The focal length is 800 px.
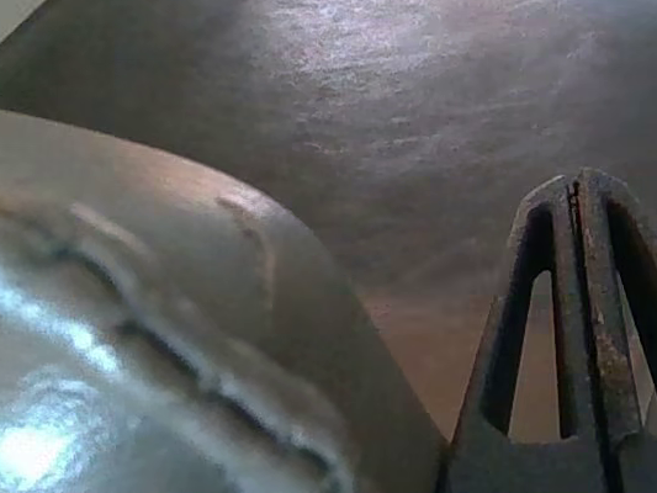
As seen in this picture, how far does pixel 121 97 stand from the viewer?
38.3 cm

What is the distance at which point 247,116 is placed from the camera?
36.4 cm

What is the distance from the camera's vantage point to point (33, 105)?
15.15 inches

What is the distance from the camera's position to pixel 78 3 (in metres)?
0.45
